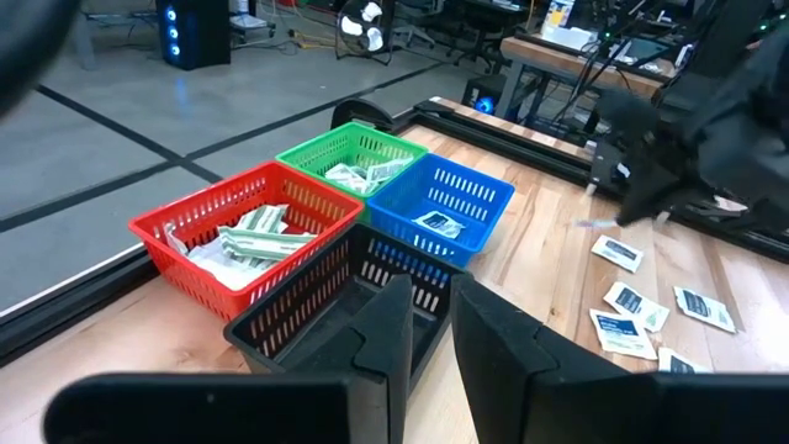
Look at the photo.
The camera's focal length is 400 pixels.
Operator: If the gripper has to reach the black bin @ (323, 306), which way should it move vertically in the image, up or down?
Robot: Down.
Operator: Tell me: right or left, which direction moves the gripper toward the black bin @ (323, 306)?
Robot: Left.
Operator: Tell me whether the red bin @ (236, 234) needs to go down or up in the image to reach the black bin @ (323, 306).
Robot: Down.
Operator: Which side should the red bin @ (236, 234) be moved toward, right or left in this photo, to come in line with the gripper?
Robot: Right.
